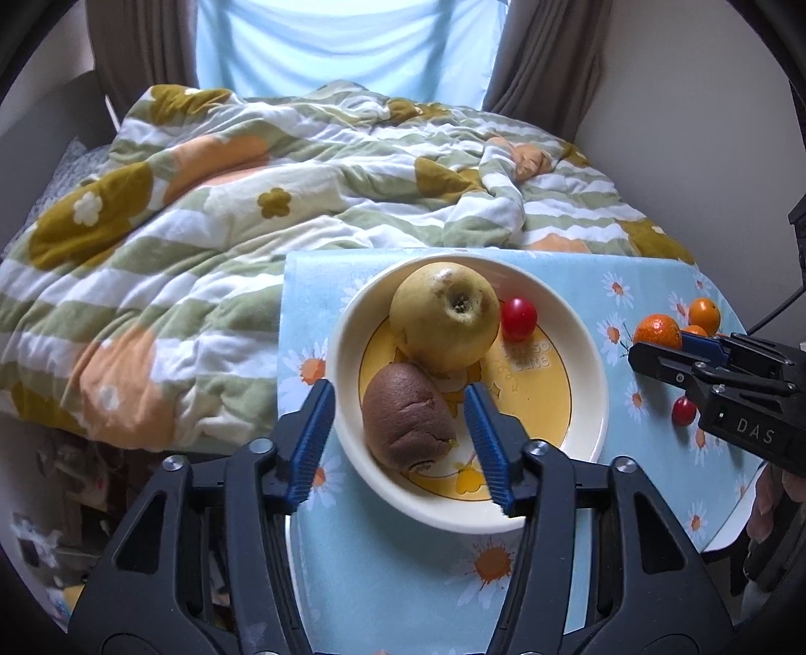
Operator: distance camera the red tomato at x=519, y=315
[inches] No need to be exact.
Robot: 9
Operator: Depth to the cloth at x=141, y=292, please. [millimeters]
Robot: 405
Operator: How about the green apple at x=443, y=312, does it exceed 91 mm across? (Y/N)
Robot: N
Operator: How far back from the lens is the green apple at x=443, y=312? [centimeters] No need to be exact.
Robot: 17
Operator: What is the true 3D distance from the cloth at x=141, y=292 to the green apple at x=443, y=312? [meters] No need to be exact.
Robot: 0.53
